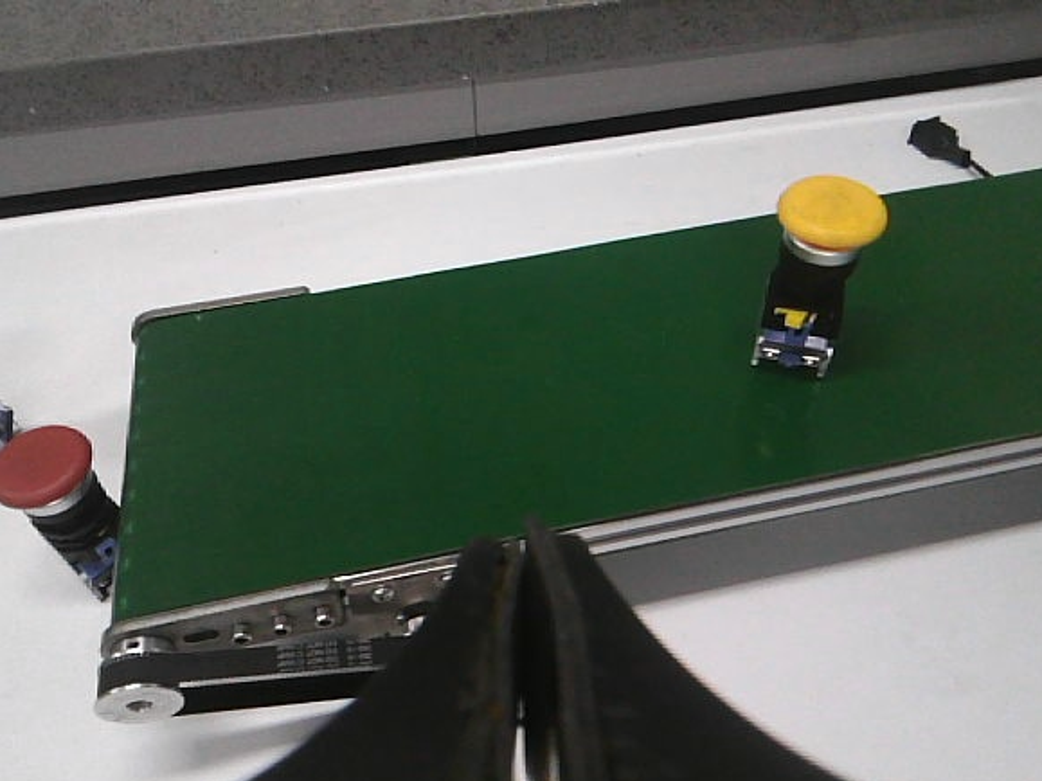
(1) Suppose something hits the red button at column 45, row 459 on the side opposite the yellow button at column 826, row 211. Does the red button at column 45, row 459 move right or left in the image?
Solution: right
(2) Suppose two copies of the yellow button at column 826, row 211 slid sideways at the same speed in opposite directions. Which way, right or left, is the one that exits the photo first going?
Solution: right
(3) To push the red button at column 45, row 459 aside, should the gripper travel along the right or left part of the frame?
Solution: left
